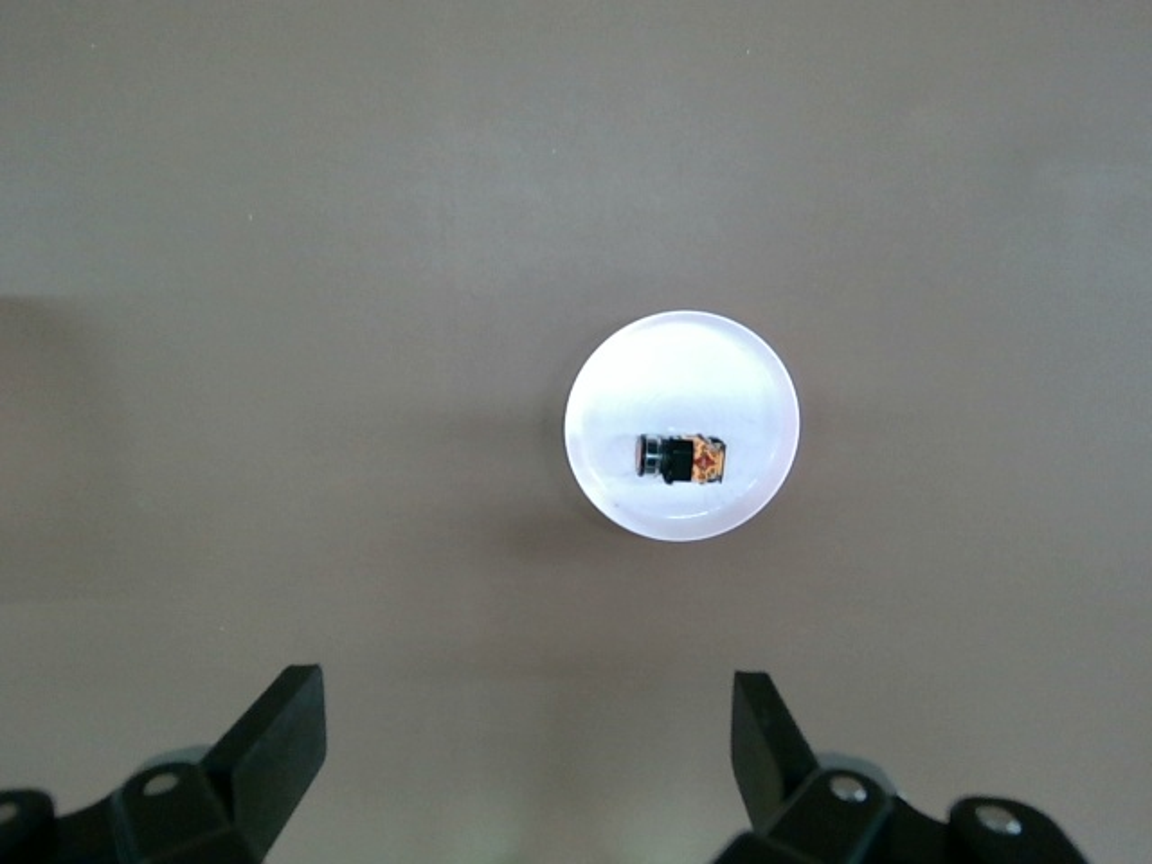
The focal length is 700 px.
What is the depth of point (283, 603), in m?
0.602
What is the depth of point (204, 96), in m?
0.523
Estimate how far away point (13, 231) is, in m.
0.543
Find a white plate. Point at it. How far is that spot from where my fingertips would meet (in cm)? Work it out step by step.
Where the fingertips would meet: pixel (534, 688), depth ≈ 16.4 cm
White plate: pixel (677, 373), depth ≈ 55.5 cm
Forward = object depth - fingertip depth = 55.5 - 16.4 = 39.1 cm
Right of the fingertips ≈ 8.8 cm
Down from the fingertips ≈ -10.9 cm
Straight-line distance = √(forward² + right² + down²) = √(39.1² + 8.8² + (-10.9)²) = 41.5 cm
